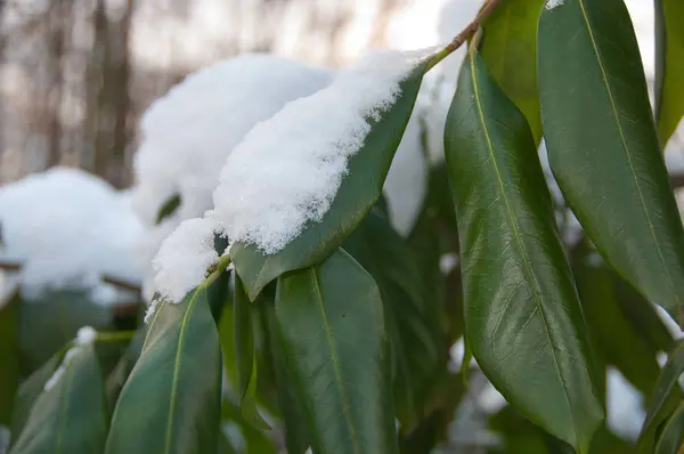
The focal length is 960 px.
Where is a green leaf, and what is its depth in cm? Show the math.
Position in the image: (516, 265)
Edge pixels: (469, 56), (575, 446)
Apparent size = sqrt((575 - 469)^2 + (446 - 56)^2) = 404 px
Physical size ≈ 12.5 cm
Distance = focal length * physical size / apparent size = 960 * 12.5 / 404 = 29.7 cm
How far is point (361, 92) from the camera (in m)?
0.33
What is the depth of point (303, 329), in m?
0.30
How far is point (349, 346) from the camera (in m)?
0.30
